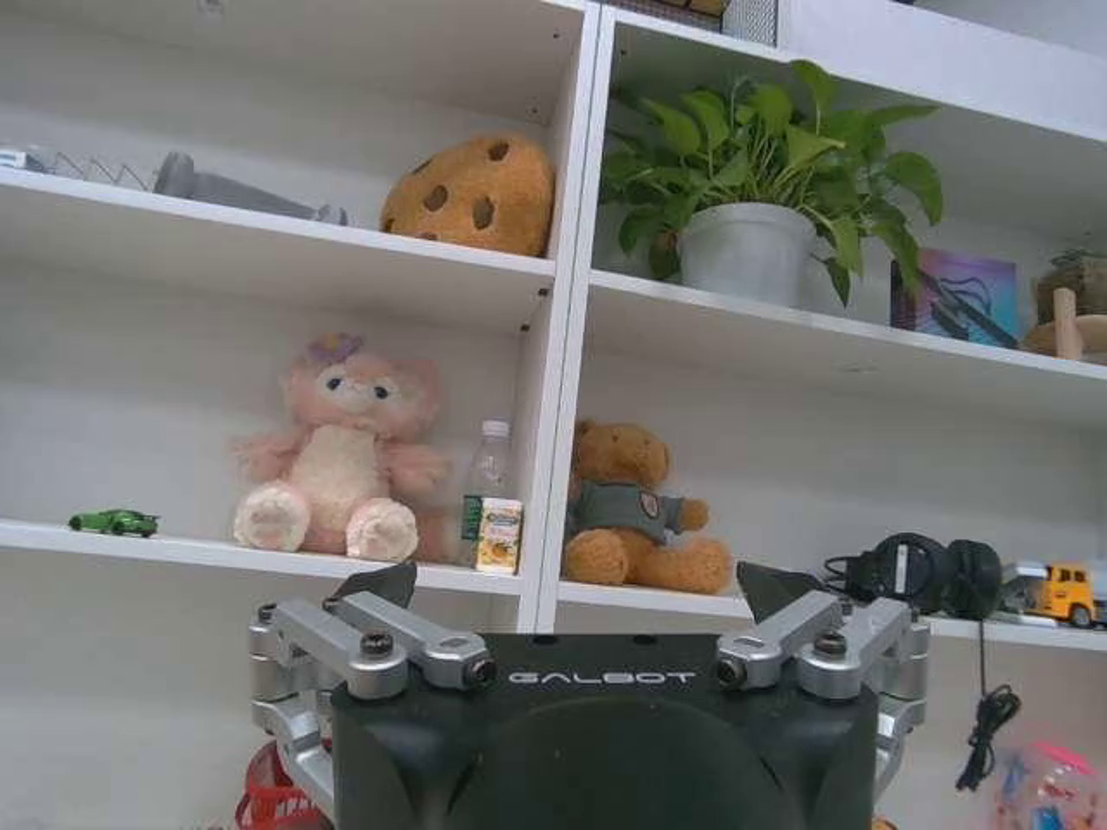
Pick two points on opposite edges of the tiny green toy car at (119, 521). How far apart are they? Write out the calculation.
Actual size ≈ 8.0 cm
Opposite edges: (72, 517), (158, 525)
Size in pixels = √((158 − 72)² + (525 − 517)²) = 86 px
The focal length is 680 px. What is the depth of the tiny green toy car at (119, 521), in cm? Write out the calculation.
Distance from the camera = focal length × actual size ÷ size in pixels = 680 × 8.0 ÷ 86 = 63.3 cm
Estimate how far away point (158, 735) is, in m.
0.809
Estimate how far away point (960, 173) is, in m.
1.035
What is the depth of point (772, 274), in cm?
82.9
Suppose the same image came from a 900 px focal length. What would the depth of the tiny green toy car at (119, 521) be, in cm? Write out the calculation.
Distance from the camera = focal length × actual size ÷ size in pixels = 900 × 8.0 ÷ 86 = 83.7 cm
